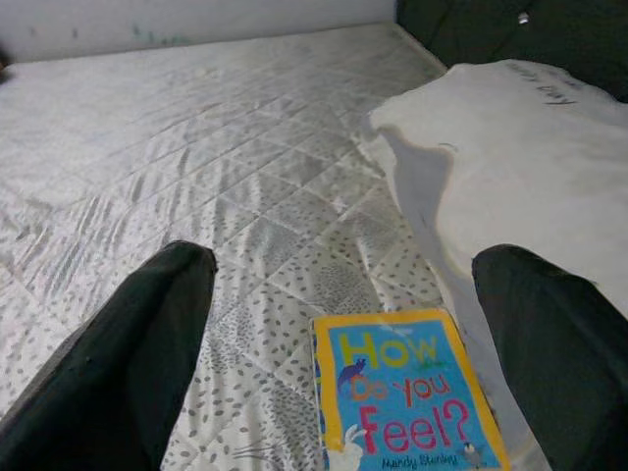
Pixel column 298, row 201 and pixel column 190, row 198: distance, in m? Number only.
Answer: 0.181
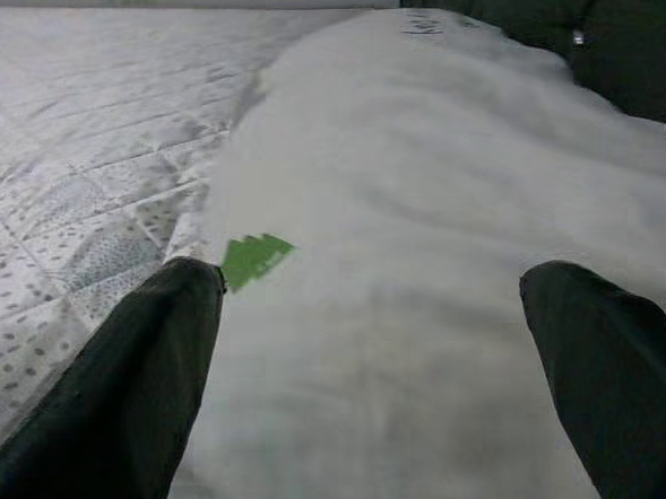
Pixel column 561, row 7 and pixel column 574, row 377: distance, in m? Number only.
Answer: 0.445
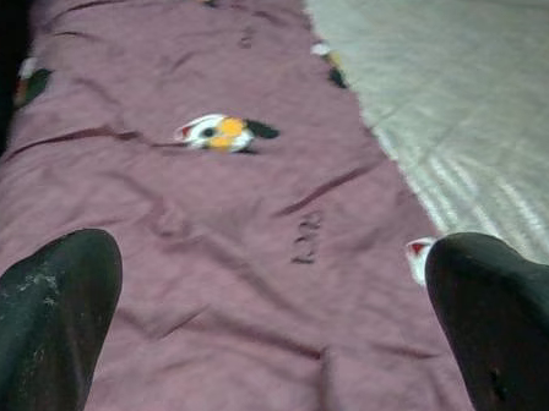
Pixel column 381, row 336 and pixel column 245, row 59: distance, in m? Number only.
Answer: 0.533
